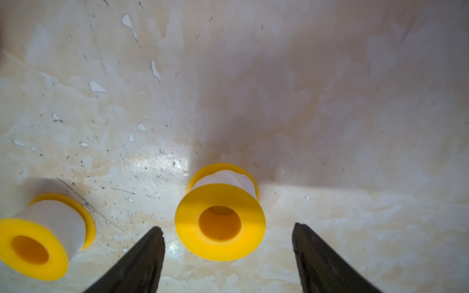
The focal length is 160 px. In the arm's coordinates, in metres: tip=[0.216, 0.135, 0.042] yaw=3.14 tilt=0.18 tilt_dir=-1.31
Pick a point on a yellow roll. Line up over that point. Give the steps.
Yellow roll: pixel (220, 219)
Going straight down, the gripper lands at: (232, 196)
Error right in the picture ≈ -0.008 m
Error up in the picture ≈ -0.009 m
Picture right, in the arm's axes = (cos(yaw), sin(yaw)) = (cos(3.14), sin(3.14)) = (-1.000, 0.002)
Picture up, in the arm's axes = (-sin(yaw), cos(yaw)) = (-0.002, -1.000)
Move = error right × picture right + error up × picture up = -0.008 × (-1.000, 0.002) + (-0.009) × (-0.002, -1.000) = (0.008, 0.009) m
New position = tip + move = (0.216, 0.135) + (0.008, 0.009) = (0.224, 0.144) m
Length of the move = √(0.008² + 0.009²) = 0.012 m
Lined up before moving (within 0.02 m)? 0.012 < 0.02, so yes
